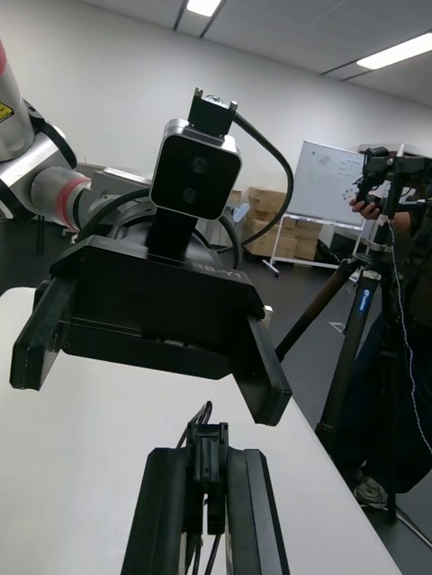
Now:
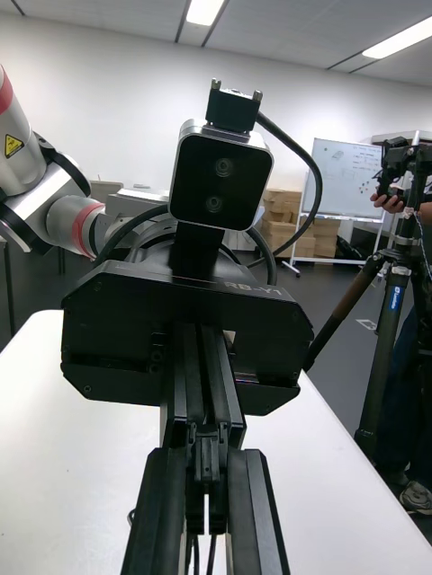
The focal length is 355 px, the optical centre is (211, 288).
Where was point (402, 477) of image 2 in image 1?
[358, 473]
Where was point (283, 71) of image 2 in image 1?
[278, 71]
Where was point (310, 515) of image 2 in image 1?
hidden
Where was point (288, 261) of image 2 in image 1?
[268, 261]
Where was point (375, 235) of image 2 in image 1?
[354, 242]
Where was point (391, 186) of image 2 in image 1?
[369, 193]
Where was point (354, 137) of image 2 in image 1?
[342, 144]
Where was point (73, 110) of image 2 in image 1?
[63, 87]
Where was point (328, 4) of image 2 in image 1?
[328, 10]
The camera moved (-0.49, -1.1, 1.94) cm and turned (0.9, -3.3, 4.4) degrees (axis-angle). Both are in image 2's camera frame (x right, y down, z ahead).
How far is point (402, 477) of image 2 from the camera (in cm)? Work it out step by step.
Same point in image 1: (358, 473)
Lens distortion: small
With the camera's turn undone = (358, 473) rotated by (-0.9, 3.3, -4.4) degrees = (399, 472)
Shift in y = 472 − 477 = -5 px, too small to triangulate
Estimated depth ≈ 145.3 cm
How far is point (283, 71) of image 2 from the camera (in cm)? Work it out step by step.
Same point in image 1: (278, 71)
Lens distortion: small
With the camera's turn undone = (278, 71) rotated by (-0.9, 3.3, -4.4) degrees = (282, 71)
Shift in x = 282 − 283 = -1 px, too small to triangulate
Estimated depth ≈ 462.5 cm
